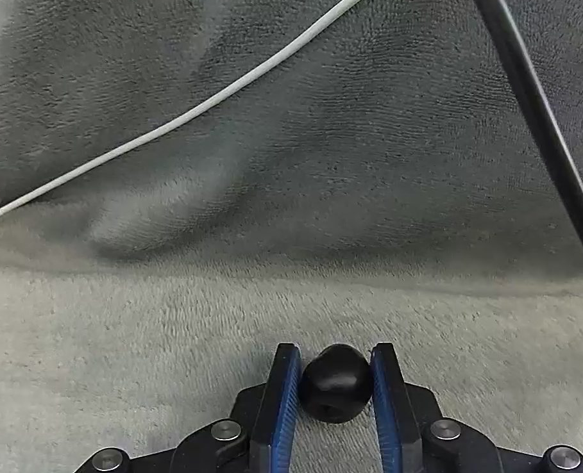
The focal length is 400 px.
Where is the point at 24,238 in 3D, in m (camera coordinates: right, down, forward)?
(-0.111, -0.001, 0.137)

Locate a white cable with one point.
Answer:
(213, 100)

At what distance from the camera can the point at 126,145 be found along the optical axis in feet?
0.436

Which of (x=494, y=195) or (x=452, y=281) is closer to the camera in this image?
(x=494, y=195)

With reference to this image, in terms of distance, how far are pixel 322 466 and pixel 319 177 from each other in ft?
0.342

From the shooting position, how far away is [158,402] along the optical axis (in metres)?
0.114

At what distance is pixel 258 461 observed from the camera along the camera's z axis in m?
0.070

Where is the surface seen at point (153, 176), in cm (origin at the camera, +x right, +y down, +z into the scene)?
(-5.4, -2.3, 14.5)

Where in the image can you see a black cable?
(536,104)

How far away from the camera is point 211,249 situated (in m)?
0.164

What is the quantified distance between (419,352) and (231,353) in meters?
0.069

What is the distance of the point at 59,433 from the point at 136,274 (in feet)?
0.214

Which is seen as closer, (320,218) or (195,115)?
(195,115)

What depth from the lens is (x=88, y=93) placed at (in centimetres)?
10.9

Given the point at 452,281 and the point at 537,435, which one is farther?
the point at 452,281

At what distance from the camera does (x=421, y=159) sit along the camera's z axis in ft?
0.452

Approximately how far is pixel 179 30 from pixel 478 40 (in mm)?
85

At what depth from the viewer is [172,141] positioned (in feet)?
0.440

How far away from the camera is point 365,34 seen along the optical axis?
96 millimetres
